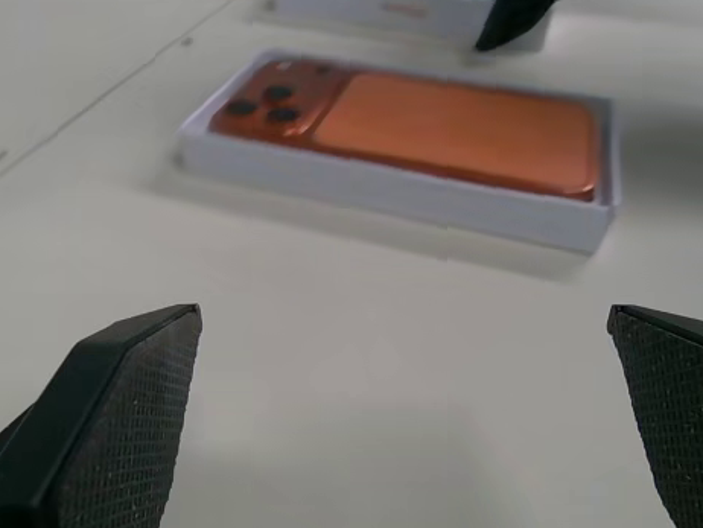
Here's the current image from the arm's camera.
Q1. So which is further, the point at (308, 221) or the point at (143, 408)?
A1. The point at (308, 221) is the farther one.

Q2. Need to know the nearer one: the point at (194, 29) or the point at (119, 429).
A2. Looks like the point at (119, 429).

Q3. Judge whether the point at (64, 442) lies more than 43 mm away from the camera.
A3. Yes.

Q4. Depth of the point at (131, 378) from the viewer?
A4. Approximately 73 mm.

Q5. From where this photo was taken, how far away is the point at (206, 128)?
A5. Its depth is about 256 mm.

